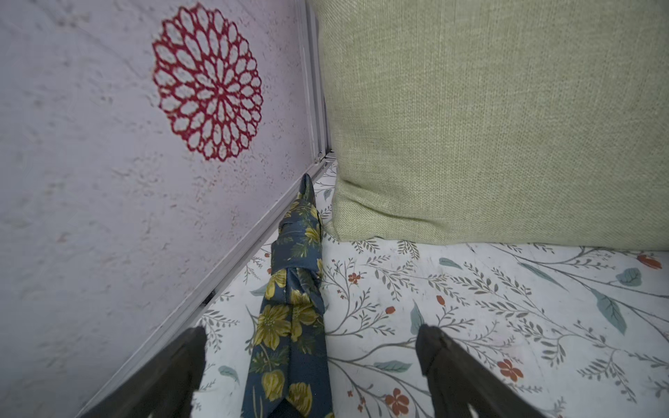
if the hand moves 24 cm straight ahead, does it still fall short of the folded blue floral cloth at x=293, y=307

no

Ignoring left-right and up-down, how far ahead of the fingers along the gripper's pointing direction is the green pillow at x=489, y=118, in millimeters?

around 119 mm

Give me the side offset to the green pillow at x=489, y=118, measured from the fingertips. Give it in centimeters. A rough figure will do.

right: 13 cm

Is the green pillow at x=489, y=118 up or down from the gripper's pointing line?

up

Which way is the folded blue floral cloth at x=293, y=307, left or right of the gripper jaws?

left

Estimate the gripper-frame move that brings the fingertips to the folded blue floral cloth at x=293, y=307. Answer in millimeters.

left: 24 mm, down: 97 mm, forward: 100 mm

